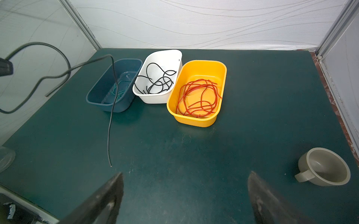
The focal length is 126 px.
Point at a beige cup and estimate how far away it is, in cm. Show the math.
Position in the image: (326, 168)
Edge pixels: (321, 185), (327, 149)
Size in the image = sqrt((327 - 321)**2 + (185 - 149)**2) = 36 px
True size ~ 7.1 cm
Distance from the camera = focal length * true size / size in the image = 126 * 7.1 / 36 = 24.8 cm
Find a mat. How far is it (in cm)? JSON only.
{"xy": [113, 136], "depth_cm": 43.4}
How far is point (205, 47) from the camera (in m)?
0.654
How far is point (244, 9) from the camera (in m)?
0.489
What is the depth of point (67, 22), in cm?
67.8
